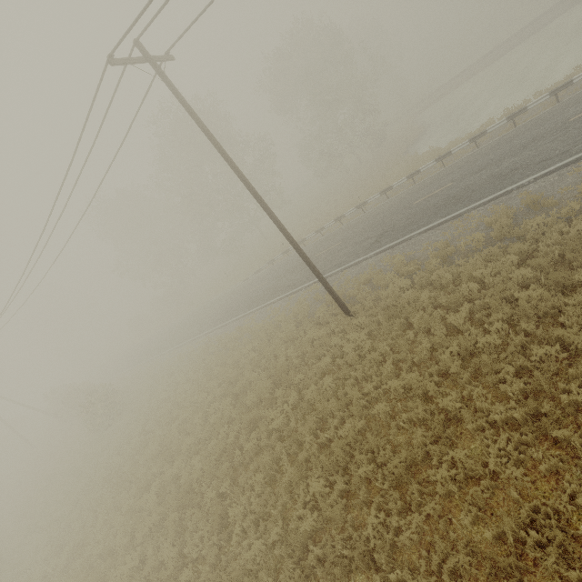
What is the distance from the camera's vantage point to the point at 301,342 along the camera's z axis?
44.8 ft

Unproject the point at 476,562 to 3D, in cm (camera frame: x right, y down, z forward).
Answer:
(322, 472, 506)

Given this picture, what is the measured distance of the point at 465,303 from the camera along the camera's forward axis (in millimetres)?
9195

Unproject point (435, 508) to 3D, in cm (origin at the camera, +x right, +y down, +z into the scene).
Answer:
(298, 450, 601)

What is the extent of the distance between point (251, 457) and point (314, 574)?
4.44 metres

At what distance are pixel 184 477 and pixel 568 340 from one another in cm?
1331

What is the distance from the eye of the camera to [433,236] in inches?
549

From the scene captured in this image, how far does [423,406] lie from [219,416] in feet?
30.7

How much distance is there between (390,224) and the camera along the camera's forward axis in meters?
17.5

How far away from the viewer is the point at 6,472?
3159 centimetres

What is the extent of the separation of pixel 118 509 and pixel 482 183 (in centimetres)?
2318

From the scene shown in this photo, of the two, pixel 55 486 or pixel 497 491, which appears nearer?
pixel 497 491

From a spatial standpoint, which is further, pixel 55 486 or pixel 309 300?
pixel 55 486

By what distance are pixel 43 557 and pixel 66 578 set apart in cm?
356

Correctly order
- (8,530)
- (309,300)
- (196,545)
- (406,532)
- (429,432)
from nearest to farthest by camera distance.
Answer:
1. (406,532)
2. (429,432)
3. (196,545)
4. (309,300)
5. (8,530)

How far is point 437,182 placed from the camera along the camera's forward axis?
17.9 meters

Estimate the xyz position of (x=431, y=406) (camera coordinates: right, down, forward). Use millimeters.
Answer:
(3551, 2908, 7355)

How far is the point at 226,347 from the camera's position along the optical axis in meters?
19.7

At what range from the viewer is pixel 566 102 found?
1539cm

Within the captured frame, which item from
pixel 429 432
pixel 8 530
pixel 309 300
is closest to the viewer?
pixel 429 432

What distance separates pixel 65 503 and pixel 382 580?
736 inches

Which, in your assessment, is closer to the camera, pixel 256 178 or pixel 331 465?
pixel 331 465
